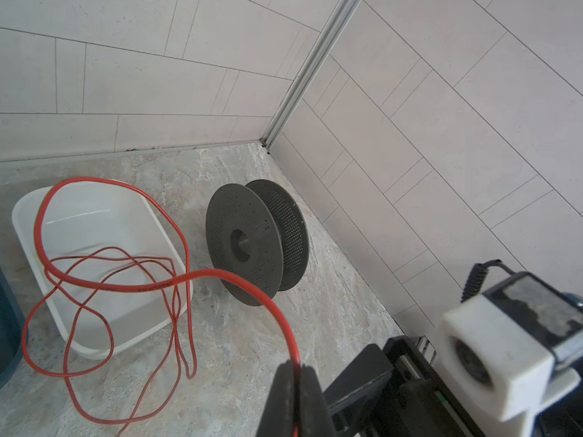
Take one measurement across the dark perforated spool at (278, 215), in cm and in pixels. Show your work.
Real size ~ 16.9 cm
Opposite edges: (268, 180), (299, 280)
Apparent size = sqrt((299 - 268)**2 + (280 - 180)**2) = 105 px
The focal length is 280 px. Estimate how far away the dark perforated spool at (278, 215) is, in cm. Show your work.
Distance from the camera = focal length * real size / apparent size = 280 * 16.9 / 105 = 45.1 cm
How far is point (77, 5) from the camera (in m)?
0.377
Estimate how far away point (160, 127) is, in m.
0.624
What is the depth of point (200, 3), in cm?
47.5
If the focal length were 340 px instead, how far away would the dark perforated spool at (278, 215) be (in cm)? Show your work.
Distance from the camera = focal length * real size / apparent size = 340 * 16.9 / 105 = 54.7 cm
